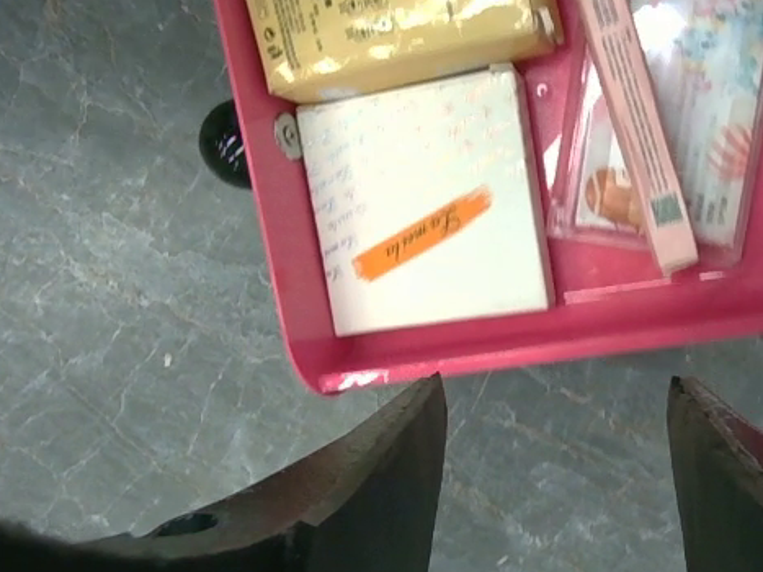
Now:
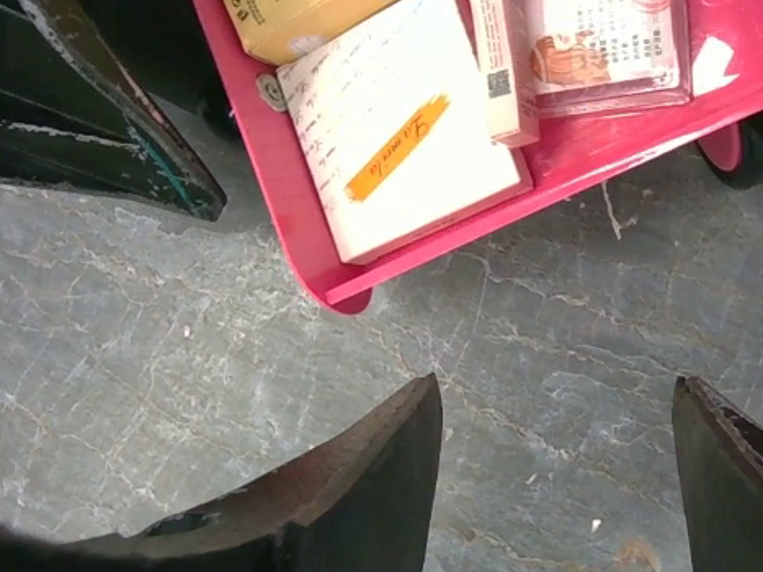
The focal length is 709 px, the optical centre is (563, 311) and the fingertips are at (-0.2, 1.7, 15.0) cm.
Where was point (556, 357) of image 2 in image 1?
[548, 449]
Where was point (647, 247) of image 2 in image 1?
[659, 358]
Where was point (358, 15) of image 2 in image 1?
[405, 79]
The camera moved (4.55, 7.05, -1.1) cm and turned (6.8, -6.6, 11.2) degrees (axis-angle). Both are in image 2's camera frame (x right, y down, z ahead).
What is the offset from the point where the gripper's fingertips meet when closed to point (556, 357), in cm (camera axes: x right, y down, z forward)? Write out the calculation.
Match in image 1: (548, 449)
Lens distortion: small
Corrected for the turn = (548, 449) rotated by (-6.8, 6.6, -11.2) degrees = (667, 532)
Parallax in y = 532 - 357 = 175 px
Pixels from centre = 532 - 311 = 221 px
Depth = (focal length * move down - pixels from centre * move ahead) / parallax = (709 * 7.05 - 221 * (-1.1)) / 175 = (4998.45 - (-243.1)) / 175 = 5241.55 / 175 = 30.0 cm
Right of the camera = (x - centre x) * depth / focal length = (556 - 563) * 30.0 / 709 = -0.3 cm
Down from the camera = (y - centre y) * depth / focal length = (357 - 311) * 30.0 / 709 = 1.9 cm
Offset = (right, down, depth) - fingertips = (-0.3, 1.9, 30.0) - (-0.2, 1.7, 15.0) = (-0.1, 0.2, 15.0) cm
Would closing now pinch that exact spot? no
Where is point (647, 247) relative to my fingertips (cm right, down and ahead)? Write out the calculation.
Match in image 1: (659, 358)
Lens distortion: small
Corrected for the turn = (659, 358) rotated by (-6.8, 6.6, -11.2) degrees = (761, 417)
Parallax in y = 417 - 247 = 170 px
Pixels from centre = 417 - 311 = 106 px
Depth = (focal length * move down - pixels from centre * move ahead) / parallax = (709 * 7.05 - 106 * (-1.1)) / 170 = (4998.45 - (-116.6)) / 170 = 5115.05 / 170 = 30.1 cm
Right of the camera = (x - centre x) * depth / focal length = (647 - 563) * 30.1 / 709 = 3.6 cm
Down from the camera = (y - centre y) * depth / focal length = (247 - 311) * 30.1 / 709 = -2.7 cm
Offset = (right, down, depth) - fingertips = (3.6, -2.7, 30.1) - (-0.2, 1.7, 15.0) = (3.8, -4.4, 15.1) cm
Would closing now pinch that exact spot? no
